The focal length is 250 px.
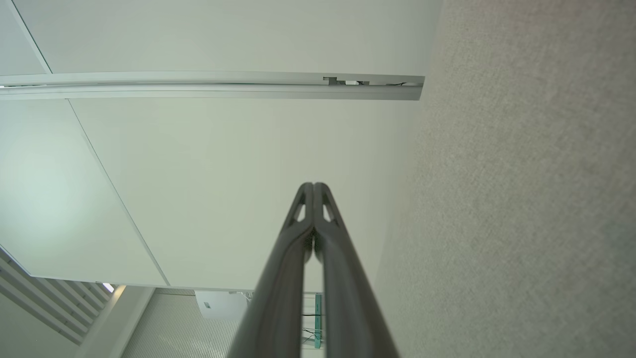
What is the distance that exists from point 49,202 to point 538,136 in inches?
55.10

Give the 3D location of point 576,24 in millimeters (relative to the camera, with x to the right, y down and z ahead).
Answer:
(142, -83, 121)

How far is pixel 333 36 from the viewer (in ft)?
1.900

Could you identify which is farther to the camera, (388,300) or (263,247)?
(263,247)

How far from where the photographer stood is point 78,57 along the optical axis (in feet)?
2.052

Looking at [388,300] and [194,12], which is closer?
[388,300]

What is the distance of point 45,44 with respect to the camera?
60.6cm

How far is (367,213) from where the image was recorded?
3.003ft

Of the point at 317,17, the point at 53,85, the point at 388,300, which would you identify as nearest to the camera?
the point at 388,300

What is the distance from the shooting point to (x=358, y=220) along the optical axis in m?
0.938

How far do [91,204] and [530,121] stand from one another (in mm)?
1253

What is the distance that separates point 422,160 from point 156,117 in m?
0.743

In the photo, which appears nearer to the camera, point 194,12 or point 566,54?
point 566,54

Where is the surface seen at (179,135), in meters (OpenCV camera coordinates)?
(-0.418, -0.127, 0.746)

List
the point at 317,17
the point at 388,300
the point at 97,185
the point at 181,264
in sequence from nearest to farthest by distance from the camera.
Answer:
1. the point at 388,300
2. the point at 317,17
3. the point at 97,185
4. the point at 181,264

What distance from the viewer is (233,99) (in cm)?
68.1

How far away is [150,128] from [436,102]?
30.91 inches

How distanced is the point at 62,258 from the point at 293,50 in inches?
56.64

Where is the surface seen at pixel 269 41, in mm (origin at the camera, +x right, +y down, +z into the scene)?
(-111, -333, 592)

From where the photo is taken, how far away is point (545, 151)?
0.464ft

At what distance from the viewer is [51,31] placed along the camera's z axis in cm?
58.6

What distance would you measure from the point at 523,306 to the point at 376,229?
2.716 feet

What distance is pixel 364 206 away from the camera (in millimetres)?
895
